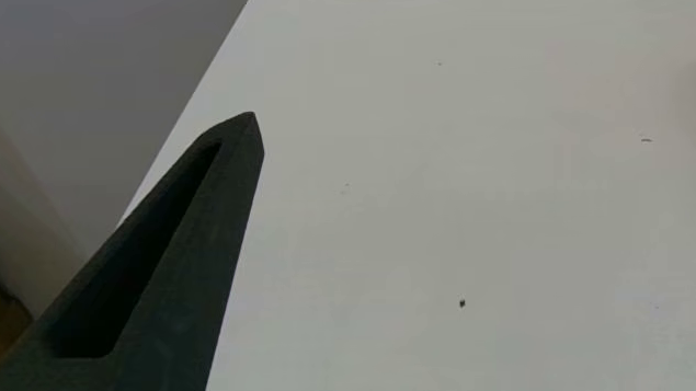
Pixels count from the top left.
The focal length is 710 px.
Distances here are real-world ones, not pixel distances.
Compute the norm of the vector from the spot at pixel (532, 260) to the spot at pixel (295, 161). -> About 181 millimetres, straight-line.
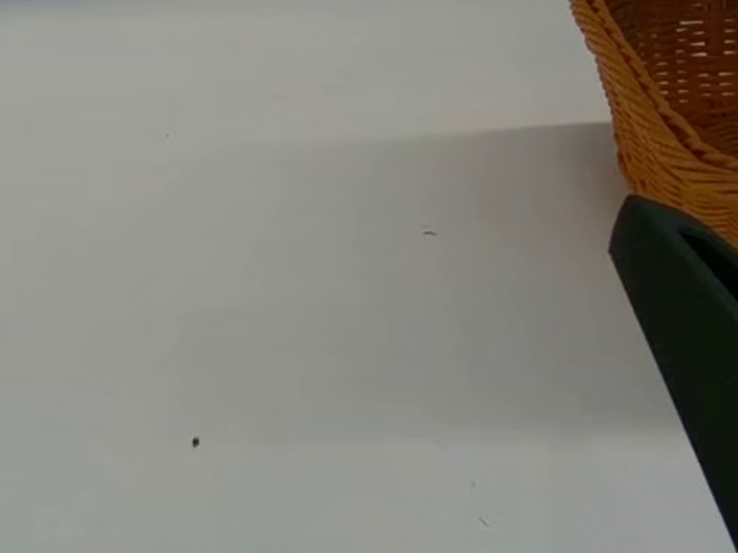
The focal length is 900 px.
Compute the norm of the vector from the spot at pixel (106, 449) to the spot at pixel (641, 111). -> About 265 millimetres, straight-line.
